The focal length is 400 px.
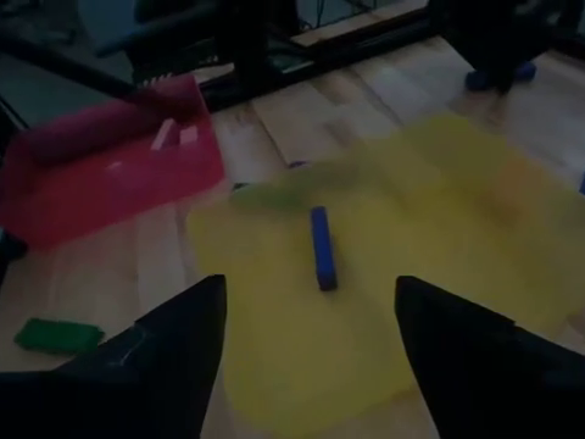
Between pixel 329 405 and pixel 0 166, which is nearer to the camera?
pixel 329 405

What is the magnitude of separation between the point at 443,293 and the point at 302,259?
0.260 metres

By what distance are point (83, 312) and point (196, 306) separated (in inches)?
12.98

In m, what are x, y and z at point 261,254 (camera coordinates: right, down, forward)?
(-0.029, 0.032, 0.364)

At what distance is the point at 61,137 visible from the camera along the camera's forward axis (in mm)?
526

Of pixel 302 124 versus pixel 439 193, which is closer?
pixel 439 193

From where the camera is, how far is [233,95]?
22.98 inches

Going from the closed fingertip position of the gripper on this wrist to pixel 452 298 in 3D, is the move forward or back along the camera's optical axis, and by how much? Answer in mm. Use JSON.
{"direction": "back", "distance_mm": 21}

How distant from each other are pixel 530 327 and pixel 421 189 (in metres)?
0.155

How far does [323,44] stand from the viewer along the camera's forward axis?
0.645 meters

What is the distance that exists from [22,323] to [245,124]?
0.347m

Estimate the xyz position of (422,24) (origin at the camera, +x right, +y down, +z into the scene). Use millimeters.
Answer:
(205, -308, 630)

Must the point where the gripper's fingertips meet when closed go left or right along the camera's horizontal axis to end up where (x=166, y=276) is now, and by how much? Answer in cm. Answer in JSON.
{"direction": "left", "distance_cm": 12.5}

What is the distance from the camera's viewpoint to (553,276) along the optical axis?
0.295 metres

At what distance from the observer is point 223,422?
0.860 ft

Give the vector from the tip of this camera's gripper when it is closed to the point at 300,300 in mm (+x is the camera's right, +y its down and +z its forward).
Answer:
(0, 47, 211)

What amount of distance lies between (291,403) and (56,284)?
0.273 m

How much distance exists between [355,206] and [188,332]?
325 millimetres

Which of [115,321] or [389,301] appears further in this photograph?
[115,321]

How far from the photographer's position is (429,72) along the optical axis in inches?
21.50

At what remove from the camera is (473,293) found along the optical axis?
29.7 cm

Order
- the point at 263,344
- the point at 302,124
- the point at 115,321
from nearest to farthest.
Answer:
the point at 263,344, the point at 115,321, the point at 302,124

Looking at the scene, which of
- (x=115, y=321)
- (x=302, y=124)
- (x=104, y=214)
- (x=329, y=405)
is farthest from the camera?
(x=302, y=124)

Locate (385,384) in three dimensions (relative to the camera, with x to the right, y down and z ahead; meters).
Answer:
(0.061, 0.109, 0.261)

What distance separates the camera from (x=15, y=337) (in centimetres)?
34.7

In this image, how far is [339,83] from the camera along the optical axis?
1.871ft

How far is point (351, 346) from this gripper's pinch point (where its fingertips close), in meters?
0.193
